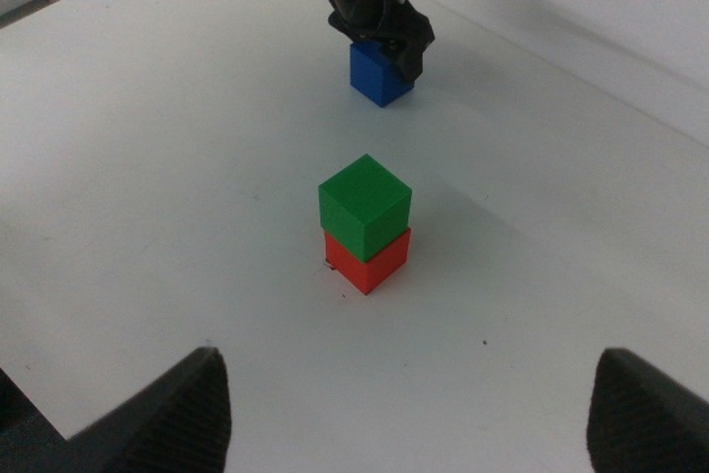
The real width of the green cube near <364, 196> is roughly 7 centimeters.
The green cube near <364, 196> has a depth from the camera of 43 centimeters.
